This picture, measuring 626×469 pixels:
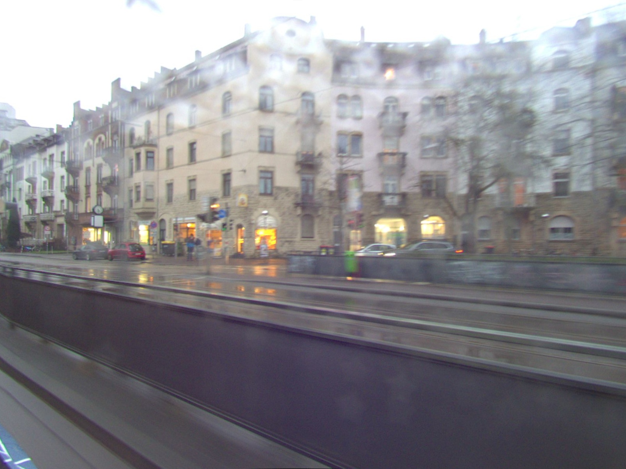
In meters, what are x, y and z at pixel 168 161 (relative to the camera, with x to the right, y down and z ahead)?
(-14.75, -7.24, 39.30)

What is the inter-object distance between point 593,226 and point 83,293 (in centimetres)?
3642

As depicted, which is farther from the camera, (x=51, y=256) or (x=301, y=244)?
(x=51, y=256)

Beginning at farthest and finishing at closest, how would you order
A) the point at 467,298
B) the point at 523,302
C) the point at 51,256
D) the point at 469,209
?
1. the point at 51,256
2. the point at 469,209
3. the point at 467,298
4. the point at 523,302

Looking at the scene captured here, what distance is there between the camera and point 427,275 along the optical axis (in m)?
11.9

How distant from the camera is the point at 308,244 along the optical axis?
33.2 m

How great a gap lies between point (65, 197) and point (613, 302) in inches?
2385

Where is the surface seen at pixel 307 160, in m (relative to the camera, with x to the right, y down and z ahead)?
(-0.46, -6.07, 32.66)

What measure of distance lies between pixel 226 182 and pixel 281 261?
8863 millimetres

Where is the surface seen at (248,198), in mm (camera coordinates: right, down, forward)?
(-5236, -2863, 31540)

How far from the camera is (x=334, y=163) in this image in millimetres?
34031

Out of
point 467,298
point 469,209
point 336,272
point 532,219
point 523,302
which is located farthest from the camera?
point 532,219

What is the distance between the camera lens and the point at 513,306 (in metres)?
8.65

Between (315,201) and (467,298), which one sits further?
(315,201)

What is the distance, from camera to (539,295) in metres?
9.61

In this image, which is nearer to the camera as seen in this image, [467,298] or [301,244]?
[467,298]

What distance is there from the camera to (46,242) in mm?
52191

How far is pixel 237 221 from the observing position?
3223 cm

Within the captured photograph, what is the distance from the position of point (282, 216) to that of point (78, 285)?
67.7 feet

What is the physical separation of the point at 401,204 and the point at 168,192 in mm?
23036

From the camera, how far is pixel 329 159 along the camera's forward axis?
111 feet

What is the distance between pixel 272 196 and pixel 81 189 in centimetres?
3433

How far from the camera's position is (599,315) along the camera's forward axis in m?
7.60
